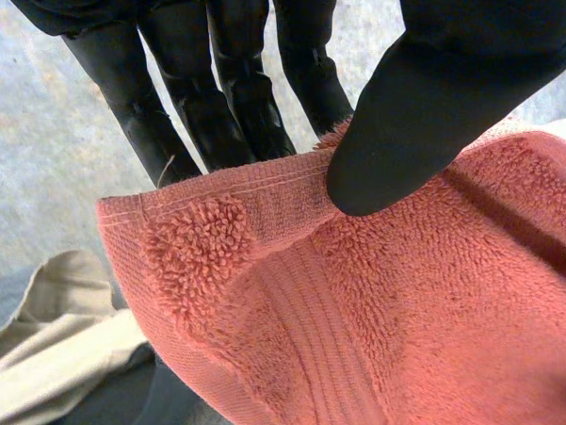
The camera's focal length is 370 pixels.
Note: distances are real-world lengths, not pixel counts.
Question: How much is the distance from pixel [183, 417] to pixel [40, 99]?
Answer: ~53.3 centimeters

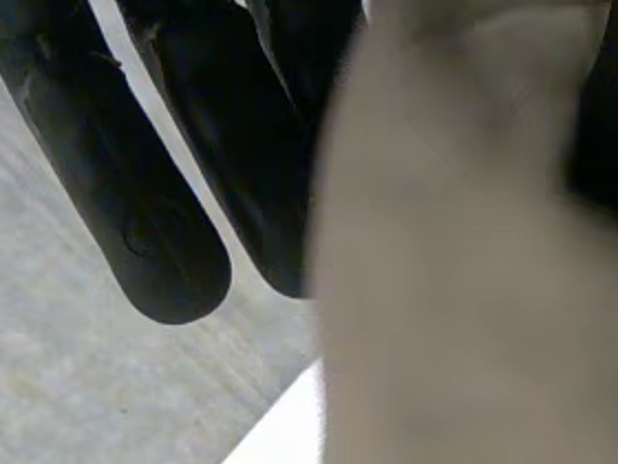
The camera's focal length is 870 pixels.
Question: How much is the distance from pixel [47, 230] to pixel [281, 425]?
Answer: ~22.8 centimeters

